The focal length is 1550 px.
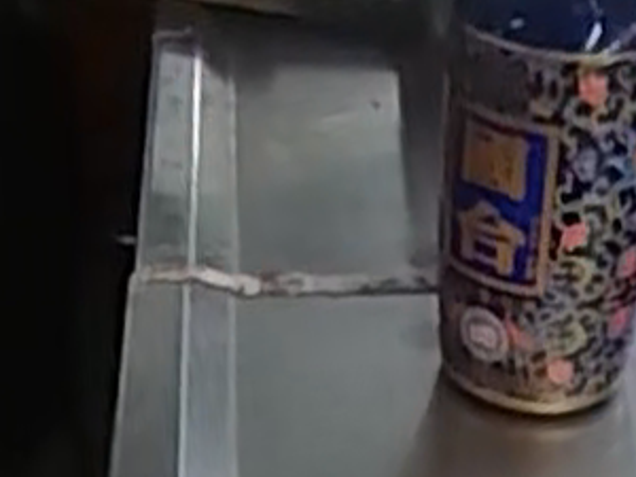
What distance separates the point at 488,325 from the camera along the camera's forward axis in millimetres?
579

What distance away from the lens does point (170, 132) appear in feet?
2.666

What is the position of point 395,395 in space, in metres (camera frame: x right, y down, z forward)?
(0.033, 0.066, 0.656)

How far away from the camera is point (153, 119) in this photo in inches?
31.42

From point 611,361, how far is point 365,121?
0.284m

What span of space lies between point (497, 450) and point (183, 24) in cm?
42.1

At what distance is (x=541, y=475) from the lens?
0.599 meters

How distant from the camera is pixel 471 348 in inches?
23.24

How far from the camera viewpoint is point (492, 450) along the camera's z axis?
0.600 metres

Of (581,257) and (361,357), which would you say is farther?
(361,357)

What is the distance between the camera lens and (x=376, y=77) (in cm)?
90.2

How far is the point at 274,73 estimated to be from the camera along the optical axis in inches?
36.56

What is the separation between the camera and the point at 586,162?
0.534 m

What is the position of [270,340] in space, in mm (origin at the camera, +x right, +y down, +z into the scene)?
(-20, 44, 671)

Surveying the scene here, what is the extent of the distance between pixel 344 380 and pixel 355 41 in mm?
316

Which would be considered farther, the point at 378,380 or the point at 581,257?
the point at 378,380

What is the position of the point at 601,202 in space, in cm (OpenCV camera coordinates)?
(10.0, -1.3, 54.3)

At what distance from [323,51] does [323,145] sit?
0.369ft

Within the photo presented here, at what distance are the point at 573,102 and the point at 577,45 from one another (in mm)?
21

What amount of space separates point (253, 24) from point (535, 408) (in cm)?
41.7
